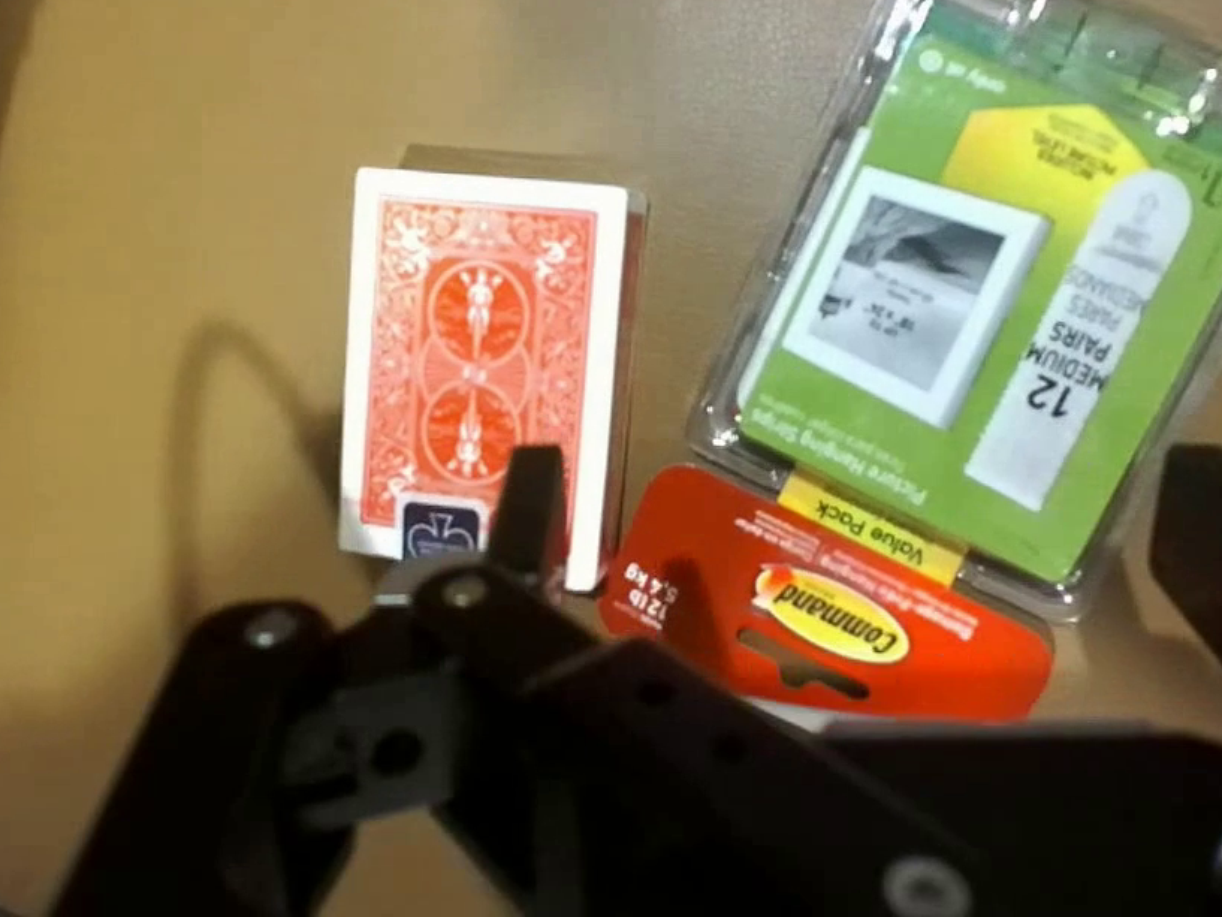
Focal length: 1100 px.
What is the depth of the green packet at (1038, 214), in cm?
23.9
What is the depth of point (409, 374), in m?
0.26
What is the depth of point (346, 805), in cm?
11.3
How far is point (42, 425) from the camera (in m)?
0.35
